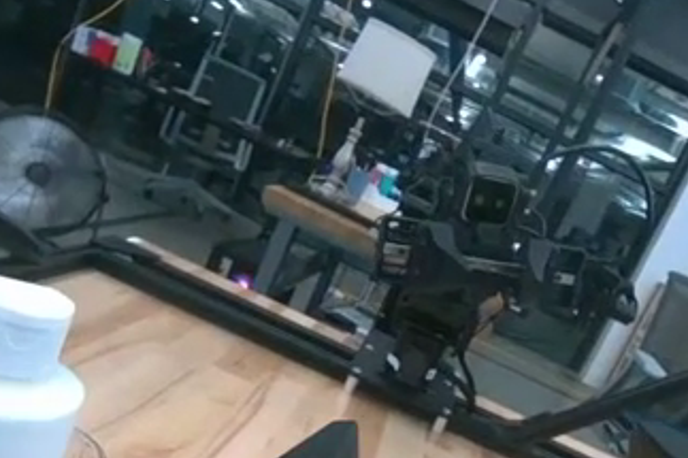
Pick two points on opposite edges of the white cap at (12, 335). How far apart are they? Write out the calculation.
Actual size ~ 2.9 cm
Edges: (1, 376), (28, 284)
Size in the image = sqrt((28 - 1)**2 + (376 - 284)**2) = 96 px
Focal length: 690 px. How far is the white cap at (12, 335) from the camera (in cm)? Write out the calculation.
Distance from the camera = focal length * actual size / size in the image = 690 * 2.9 / 96 = 20.8 cm
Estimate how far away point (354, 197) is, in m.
2.39
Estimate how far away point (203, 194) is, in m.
4.69
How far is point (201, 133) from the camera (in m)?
4.63
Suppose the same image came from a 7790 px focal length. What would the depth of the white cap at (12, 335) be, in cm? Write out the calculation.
Distance from the camera = focal length * actual size / size in the image = 7790 * 2.9 / 96 = 235.3 cm
